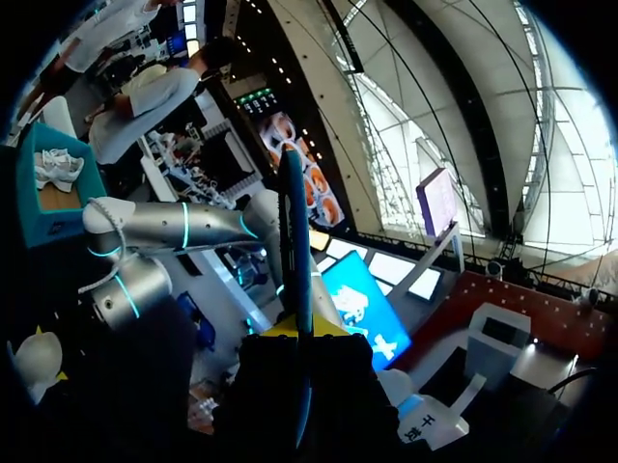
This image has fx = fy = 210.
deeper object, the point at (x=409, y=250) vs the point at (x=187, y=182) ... point at (x=409, y=250)
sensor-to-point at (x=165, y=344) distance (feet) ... 2
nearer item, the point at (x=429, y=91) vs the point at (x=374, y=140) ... point at (x=429, y=91)
